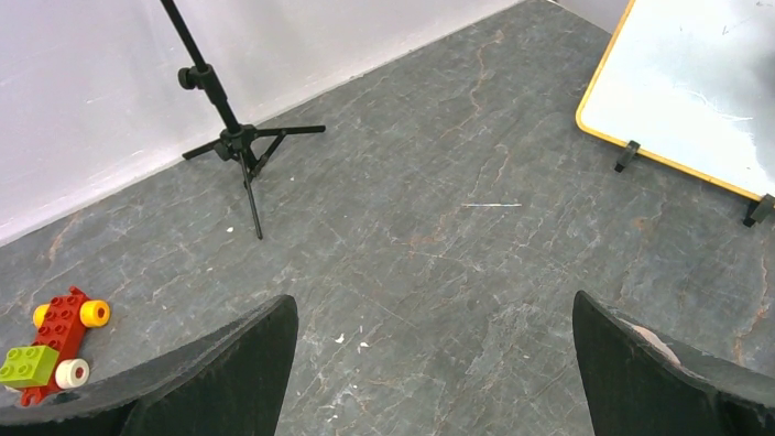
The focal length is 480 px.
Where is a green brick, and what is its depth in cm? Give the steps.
Position in the image: (28, 368)
Edges: (27, 347), (27, 387)
Apparent size = 387 - 347 = 40 px
Real size ~ 3.5 cm
Depth = focal length * real size / apparent size = 480 * 3.5 / 40 = 42.0 cm
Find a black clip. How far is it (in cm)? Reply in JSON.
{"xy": [760, 206], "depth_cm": 51.4}
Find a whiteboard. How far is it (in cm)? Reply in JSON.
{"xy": [689, 89], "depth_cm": 53.9}
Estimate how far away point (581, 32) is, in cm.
75.0
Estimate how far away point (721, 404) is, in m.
0.071
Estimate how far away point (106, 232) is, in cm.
56.3
